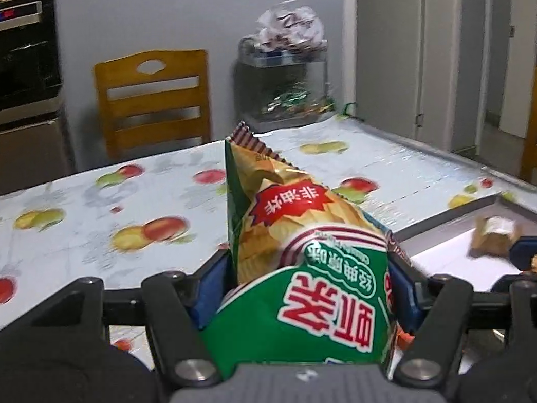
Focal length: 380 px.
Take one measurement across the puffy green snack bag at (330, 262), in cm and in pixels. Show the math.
True size ≈ 5.5 cm
Opposite edges: (230, 250), (387, 269)
Size in pixels = √((387 − 230)² + (269 − 250)²) = 158 px
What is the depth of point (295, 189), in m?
0.136
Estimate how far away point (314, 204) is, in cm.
12.9
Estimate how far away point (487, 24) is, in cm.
240.4
